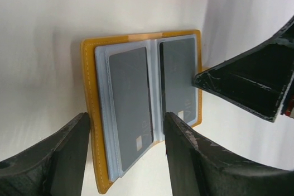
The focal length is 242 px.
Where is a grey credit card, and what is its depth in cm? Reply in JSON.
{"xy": [129, 99], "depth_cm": 17.8}
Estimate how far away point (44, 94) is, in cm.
15.6
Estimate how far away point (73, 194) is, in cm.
10.4
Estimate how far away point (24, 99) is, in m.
0.15
